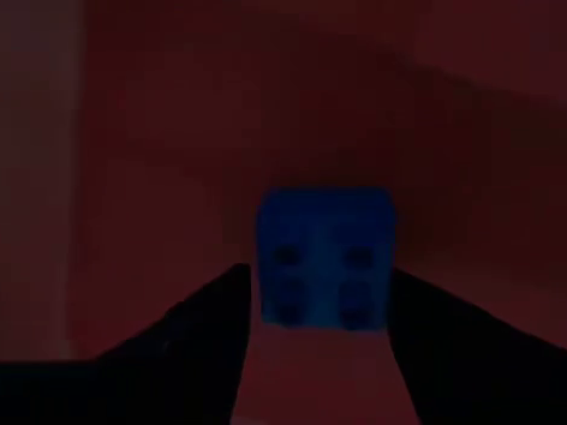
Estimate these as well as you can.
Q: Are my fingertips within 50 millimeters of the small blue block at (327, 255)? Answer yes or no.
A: yes
